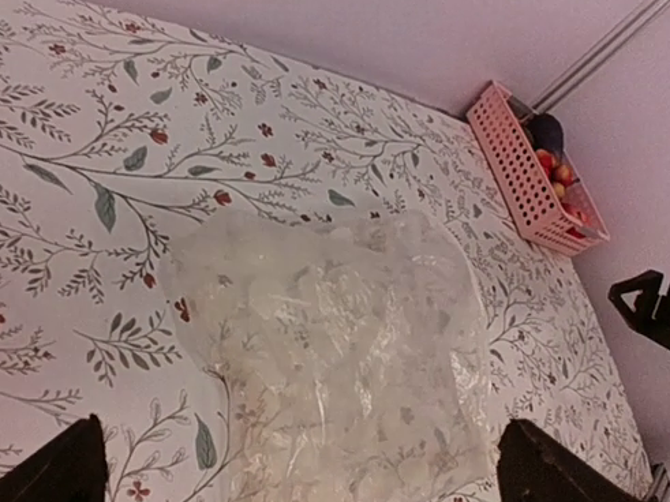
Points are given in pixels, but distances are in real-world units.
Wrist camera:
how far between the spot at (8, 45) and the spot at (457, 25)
~57.0 centimeters

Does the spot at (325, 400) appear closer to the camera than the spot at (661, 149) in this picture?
yes

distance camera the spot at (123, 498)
~21.4 centimeters

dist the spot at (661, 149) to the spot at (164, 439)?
~86.5 centimeters

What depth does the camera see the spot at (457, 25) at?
~60.2 centimeters

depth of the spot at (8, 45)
~29.4 centimeters

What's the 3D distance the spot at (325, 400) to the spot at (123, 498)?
~16.0 centimeters

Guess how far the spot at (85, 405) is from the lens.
~22.6 centimeters

